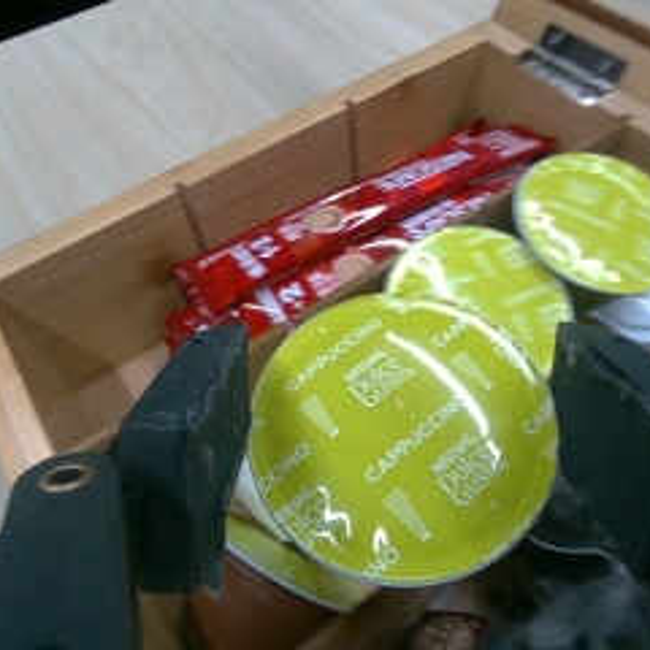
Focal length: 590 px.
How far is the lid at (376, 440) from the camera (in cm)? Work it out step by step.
True size ≈ 4.9 cm
Endpoints: (250, 440), (556, 440)
Size in pixels = 556 − 250 = 306 px
Distance from the camera = focal length × true size / size in pixels = 590 × 4.9 / 306 = 9.4 cm
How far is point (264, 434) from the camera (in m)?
0.10
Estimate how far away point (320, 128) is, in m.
0.21
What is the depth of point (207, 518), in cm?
7.6
